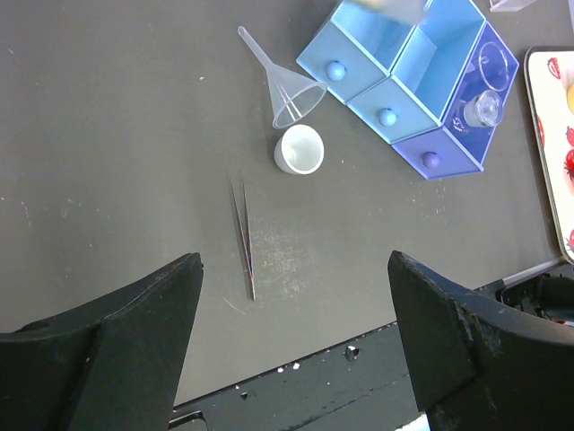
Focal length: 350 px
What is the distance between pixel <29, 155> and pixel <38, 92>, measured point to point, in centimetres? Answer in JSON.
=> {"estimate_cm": 5.1}
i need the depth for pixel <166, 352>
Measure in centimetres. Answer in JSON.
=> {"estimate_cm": 10.9}
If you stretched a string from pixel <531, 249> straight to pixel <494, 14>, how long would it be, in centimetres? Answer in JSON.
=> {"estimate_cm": 36.4}
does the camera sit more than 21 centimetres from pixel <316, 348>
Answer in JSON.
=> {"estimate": true}
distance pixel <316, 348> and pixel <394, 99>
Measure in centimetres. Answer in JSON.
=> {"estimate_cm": 26.6}
